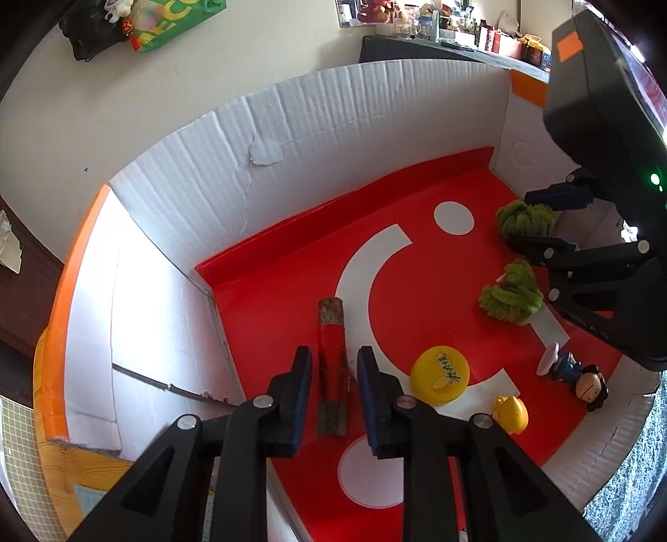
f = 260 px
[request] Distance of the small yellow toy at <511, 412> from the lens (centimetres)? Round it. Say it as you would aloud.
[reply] nine centimetres
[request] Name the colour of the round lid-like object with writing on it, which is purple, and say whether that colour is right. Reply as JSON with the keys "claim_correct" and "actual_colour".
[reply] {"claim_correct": false, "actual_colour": "yellow"}
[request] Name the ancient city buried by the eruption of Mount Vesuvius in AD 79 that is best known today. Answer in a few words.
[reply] Pompeii
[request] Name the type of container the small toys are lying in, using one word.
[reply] Box
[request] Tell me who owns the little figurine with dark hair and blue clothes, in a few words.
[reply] Can't tell from the photo
